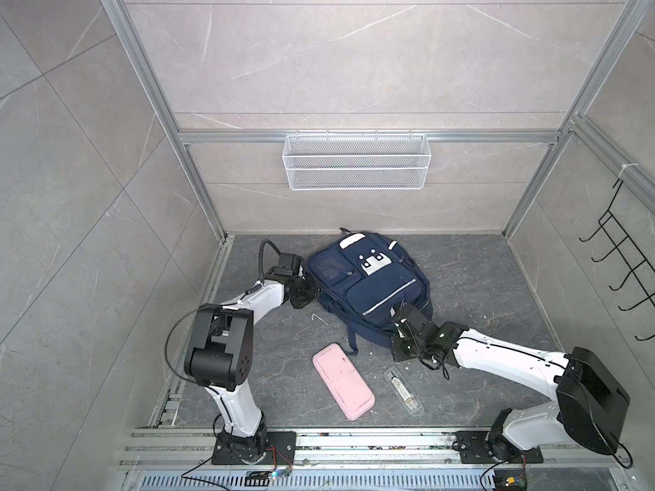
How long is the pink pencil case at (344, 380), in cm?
21.2
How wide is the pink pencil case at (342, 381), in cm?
8.8
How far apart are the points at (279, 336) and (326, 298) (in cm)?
18.9
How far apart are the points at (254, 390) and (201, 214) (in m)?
0.679
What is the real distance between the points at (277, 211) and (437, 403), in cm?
87.2
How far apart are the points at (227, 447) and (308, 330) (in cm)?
37.1
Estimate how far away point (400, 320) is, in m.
0.669
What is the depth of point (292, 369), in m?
0.883
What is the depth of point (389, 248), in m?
1.129
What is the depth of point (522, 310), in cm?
101.4
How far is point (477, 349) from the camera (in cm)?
55.0
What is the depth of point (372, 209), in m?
1.182
